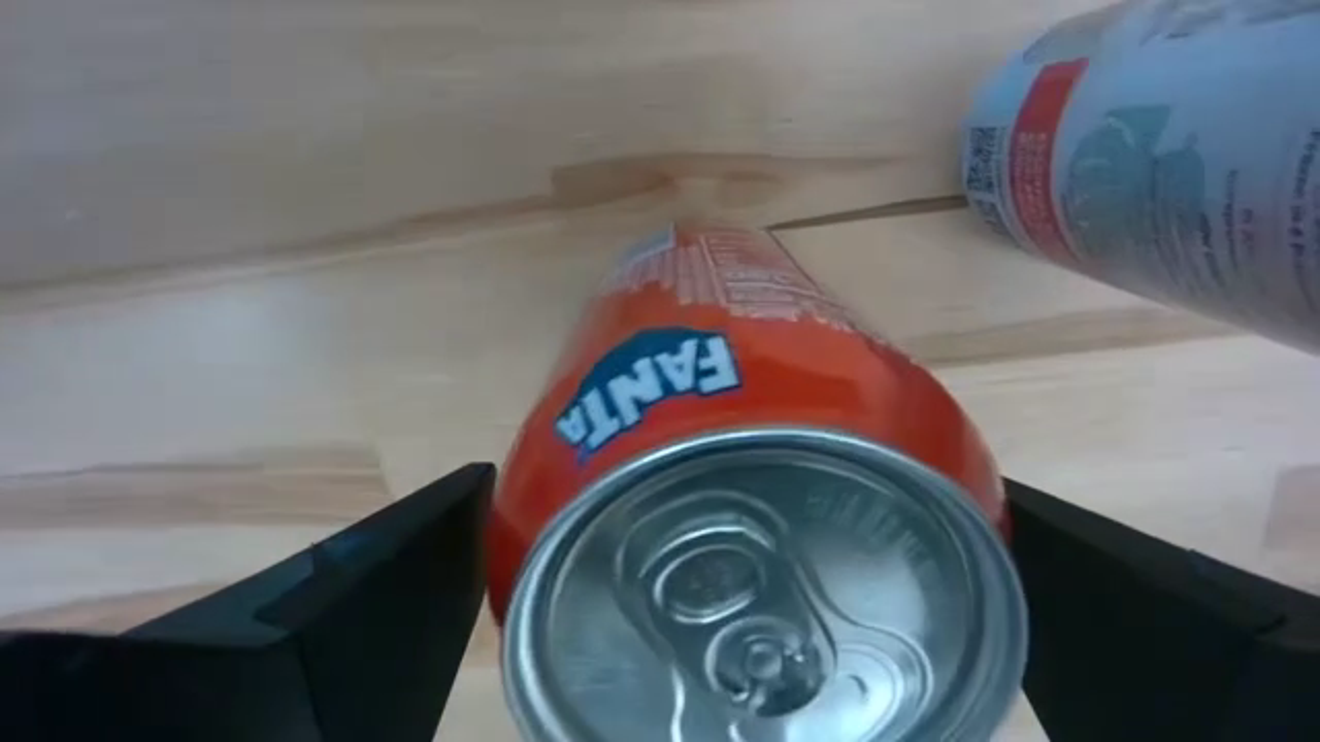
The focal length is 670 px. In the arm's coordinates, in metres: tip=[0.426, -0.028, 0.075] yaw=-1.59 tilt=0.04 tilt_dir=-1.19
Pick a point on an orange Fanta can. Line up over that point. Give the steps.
Orange Fanta can: at (720, 392)
Spot straight below the gripper: (727, 493)
Offset right in the image ~ -0.006 m
Offset up in the image ~ 0.029 m
Image right, in the arm's axes = (cos(yaw), sin(yaw)) = (cos(-1.59), sin(-1.59)) = (-0.019, -1.000)
Image up, in the arm's axes = (-sin(yaw), cos(yaw)) = (1.000, -0.019)
Move = offset right * image right + offset up * image up = -0.006 * (-0.019, -1.000) + 0.029 * (1.000, -0.019) = (0.029, 0.005) m
Goal = tip + move = (0.426, -0.028) + (0.029, 0.005) = (0.455, -0.023) m
Length of the move = sqrt(0.029**2 + 0.005**2) = 0.029 m
Lined up before the move (within 0.02 m)? 0.029 >= 0.02, so no
